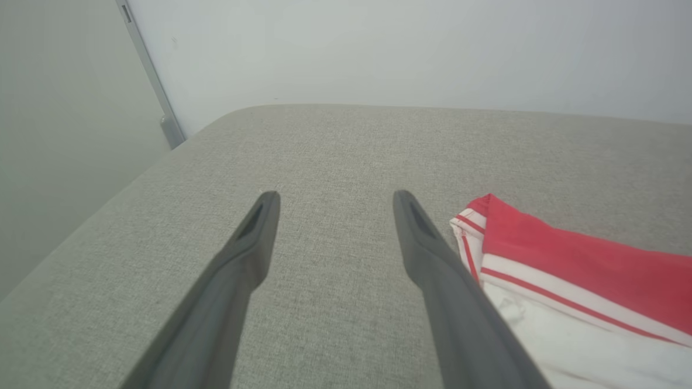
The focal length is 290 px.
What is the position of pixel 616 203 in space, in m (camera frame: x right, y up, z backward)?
(0.236, -0.008, -0.238)

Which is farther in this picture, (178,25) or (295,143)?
(178,25)

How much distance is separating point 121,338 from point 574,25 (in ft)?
2.42

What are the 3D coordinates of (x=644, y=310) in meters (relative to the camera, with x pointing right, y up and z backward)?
(0.180, -0.071, -0.163)

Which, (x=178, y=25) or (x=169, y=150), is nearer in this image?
(x=178, y=25)

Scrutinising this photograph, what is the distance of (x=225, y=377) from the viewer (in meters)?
0.07

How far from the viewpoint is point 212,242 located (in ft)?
0.82

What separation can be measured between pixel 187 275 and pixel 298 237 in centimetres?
9.1

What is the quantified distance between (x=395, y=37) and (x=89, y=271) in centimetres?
58.9

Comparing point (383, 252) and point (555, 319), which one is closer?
point (555, 319)

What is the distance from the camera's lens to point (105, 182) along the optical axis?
67.8cm

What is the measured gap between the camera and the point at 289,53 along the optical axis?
630mm

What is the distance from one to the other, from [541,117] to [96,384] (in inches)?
20.94

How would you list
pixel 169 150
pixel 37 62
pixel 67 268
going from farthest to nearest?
pixel 169 150 > pixel 37 62 > pixel 67 268

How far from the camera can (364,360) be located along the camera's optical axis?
17.2cm

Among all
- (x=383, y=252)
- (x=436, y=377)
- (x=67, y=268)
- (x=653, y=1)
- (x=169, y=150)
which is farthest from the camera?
(x=169, y=150)

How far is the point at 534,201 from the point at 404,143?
15.2 cm

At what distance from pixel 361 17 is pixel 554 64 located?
0.38m

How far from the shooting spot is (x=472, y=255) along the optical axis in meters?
0.21

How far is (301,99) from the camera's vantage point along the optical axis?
2.290ft

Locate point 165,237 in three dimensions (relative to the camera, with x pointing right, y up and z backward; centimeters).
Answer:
(-16.4, -4.0, -26.1)

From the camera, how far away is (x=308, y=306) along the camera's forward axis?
0.20 meters

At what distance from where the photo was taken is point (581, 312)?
0.17 meters
